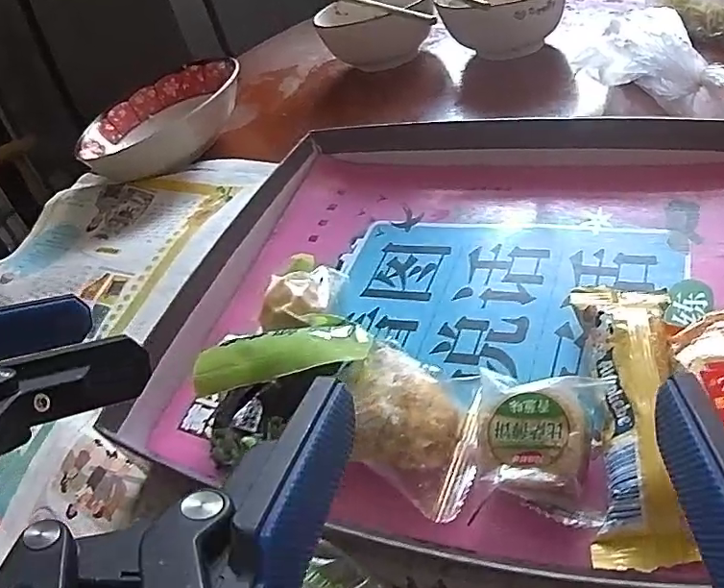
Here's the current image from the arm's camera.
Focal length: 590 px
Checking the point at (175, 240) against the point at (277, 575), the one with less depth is the point at (277, 575).
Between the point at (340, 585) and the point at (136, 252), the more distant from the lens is the point at (136, 252).
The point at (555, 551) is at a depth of 17 centimeters.
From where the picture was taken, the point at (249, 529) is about 8 centimeters away.
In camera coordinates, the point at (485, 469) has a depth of 18 centimeters.
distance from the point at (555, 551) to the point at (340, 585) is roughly 7 centimeters
